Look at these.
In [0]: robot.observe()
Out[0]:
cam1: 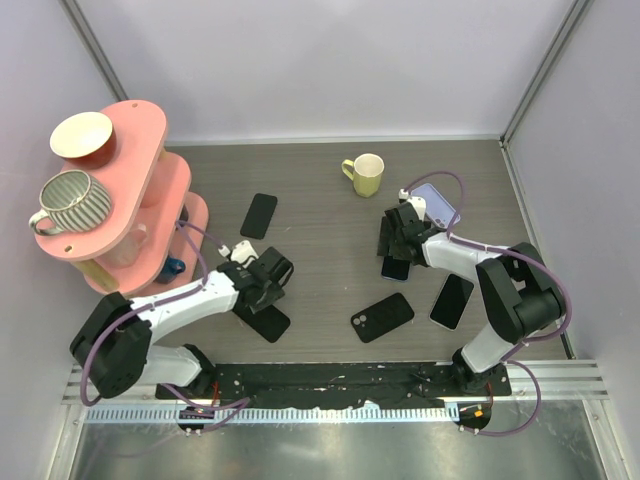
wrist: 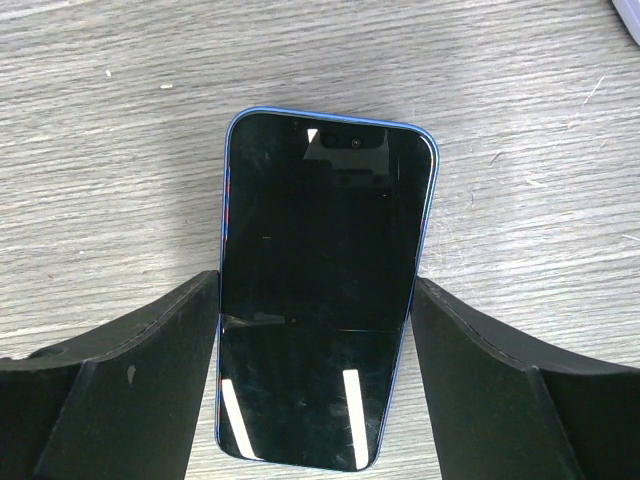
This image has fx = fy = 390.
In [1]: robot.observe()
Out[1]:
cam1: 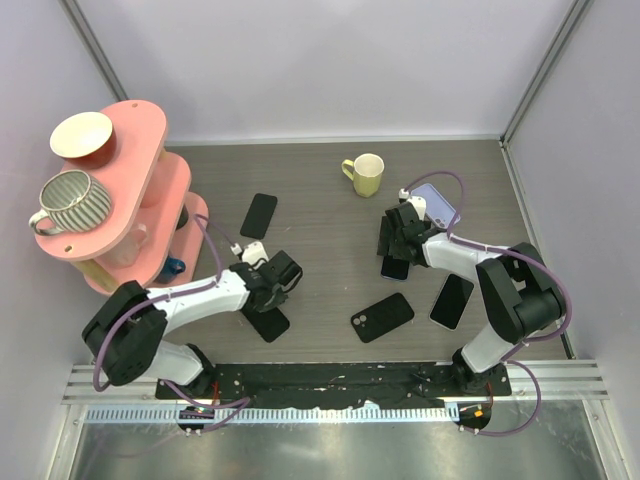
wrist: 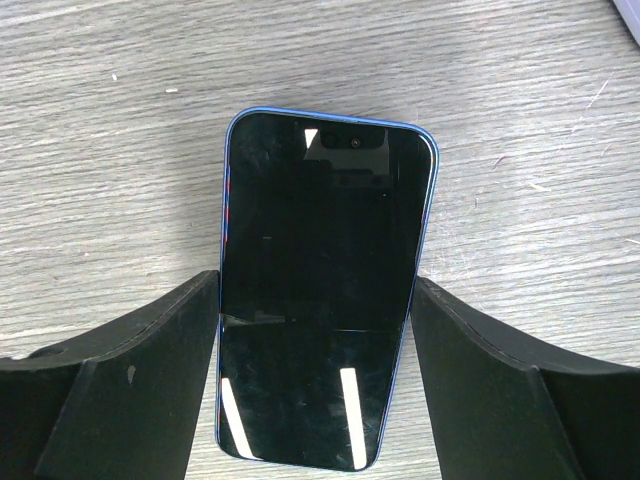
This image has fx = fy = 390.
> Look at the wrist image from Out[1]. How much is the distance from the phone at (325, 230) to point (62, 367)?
9.0 centimeters
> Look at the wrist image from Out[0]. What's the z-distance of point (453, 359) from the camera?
10.1 centimeters
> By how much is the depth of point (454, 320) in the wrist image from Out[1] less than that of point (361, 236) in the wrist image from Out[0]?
3.7 centimeters
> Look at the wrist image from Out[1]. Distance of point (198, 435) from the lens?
17.4 centimeters
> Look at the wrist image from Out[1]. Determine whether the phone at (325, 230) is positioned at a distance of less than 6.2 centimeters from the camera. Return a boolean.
False
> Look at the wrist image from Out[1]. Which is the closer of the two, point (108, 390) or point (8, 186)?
Point (108, 390)
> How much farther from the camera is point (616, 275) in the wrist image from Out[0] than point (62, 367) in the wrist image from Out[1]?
9.5 centimeters
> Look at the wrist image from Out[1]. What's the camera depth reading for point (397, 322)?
14.5 centimeters
